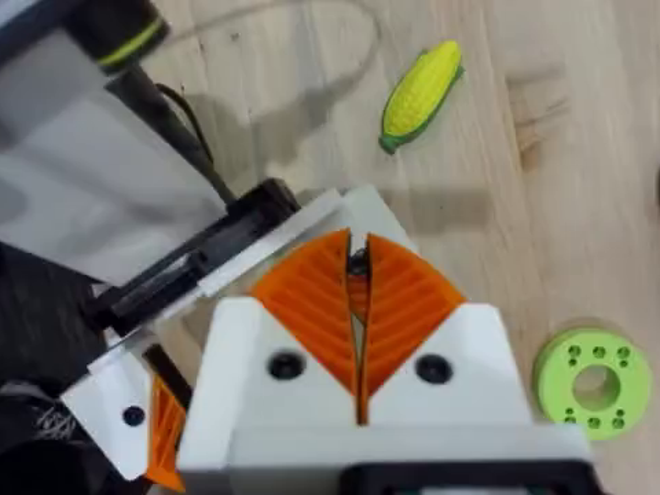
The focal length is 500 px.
Query: How far is the spot at (189, 315) from me, looking through this camera?
Result: ~0.415 metres
Query: I'd like to know the distance between the spot at (168, 384) and the spot at (161, 198).
Result: ~0.102 metres
Query: How much is the distance from the spot at (553, 169) to the toy corn at (422, 88)?
Result: ~0.128 metres
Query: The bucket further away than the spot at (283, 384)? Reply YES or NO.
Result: This photo doesn't show any bucket.
